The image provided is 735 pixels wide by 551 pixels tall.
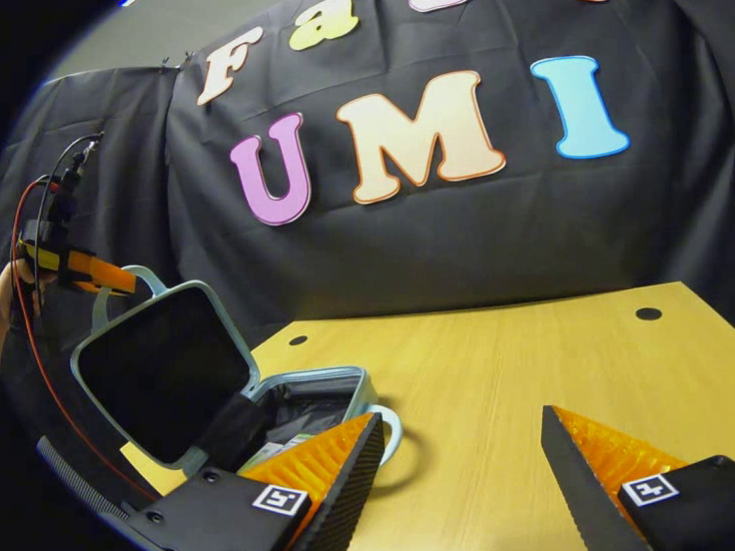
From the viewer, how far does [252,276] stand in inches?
38.43

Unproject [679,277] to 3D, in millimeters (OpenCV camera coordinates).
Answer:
(735, 4, 487)

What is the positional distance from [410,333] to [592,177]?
1.903 feet

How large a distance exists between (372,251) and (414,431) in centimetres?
49.9

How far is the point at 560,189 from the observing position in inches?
22.17

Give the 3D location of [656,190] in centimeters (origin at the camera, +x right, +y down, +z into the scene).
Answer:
(62.0, -23.0, 46.2)

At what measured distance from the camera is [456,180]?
0.65 meters

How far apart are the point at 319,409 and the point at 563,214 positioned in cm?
66.0

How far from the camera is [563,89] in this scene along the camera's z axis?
0.49 metres

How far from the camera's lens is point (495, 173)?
614 millimetres

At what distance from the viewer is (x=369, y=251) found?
2.581ft

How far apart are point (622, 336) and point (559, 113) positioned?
0.56 metres

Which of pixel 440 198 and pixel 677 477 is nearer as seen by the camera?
pixel 677 477

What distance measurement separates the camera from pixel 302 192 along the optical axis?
0.80 m

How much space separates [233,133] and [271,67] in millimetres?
263

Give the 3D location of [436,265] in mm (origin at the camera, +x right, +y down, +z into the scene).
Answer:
(163, -28, 735)

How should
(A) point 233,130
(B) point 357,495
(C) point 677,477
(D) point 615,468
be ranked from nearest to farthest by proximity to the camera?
(C) point 677,477, (D) point 615,468, (B) point 357,495, (A) point 233,130

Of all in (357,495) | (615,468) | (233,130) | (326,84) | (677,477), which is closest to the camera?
(677,477)

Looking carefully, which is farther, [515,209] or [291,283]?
[291,283]

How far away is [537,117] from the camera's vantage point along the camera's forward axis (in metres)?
0.54

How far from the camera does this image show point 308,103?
0.75 meters

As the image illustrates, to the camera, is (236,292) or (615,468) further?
(236,292)

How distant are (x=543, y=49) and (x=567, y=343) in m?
0.77
